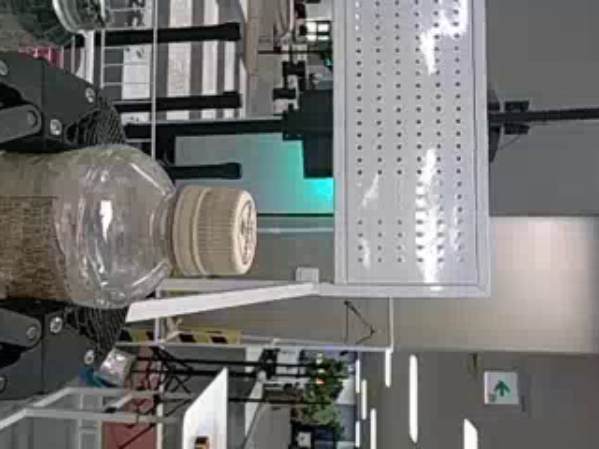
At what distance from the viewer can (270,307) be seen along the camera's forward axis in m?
2.13

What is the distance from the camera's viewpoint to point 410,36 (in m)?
0.53

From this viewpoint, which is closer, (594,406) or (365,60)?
(365,60)

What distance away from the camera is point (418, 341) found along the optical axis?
81.72 inches

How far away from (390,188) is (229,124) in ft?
3.46

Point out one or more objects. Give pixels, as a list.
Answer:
- cream cap [216, 231]

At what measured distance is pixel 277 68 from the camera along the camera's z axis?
270.06 inches

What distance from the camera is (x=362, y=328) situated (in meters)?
2.03

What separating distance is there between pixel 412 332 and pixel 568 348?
2.384 feet

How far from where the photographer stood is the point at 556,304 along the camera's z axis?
6.734ft

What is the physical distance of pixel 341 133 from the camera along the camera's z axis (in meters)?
0.53

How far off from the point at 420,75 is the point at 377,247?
0.23 metres

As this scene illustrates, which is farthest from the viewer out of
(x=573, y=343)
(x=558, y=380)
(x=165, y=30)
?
(x=558, y=380)

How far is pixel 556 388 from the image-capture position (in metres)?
2.42

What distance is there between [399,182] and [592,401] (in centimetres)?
231.0

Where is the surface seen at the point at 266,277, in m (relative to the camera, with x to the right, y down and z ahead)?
(-0.177, 0.282, 2.150)

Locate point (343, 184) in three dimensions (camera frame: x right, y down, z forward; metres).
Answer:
(0.055, -0.051, 0.523)

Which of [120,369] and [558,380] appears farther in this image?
[558,380]
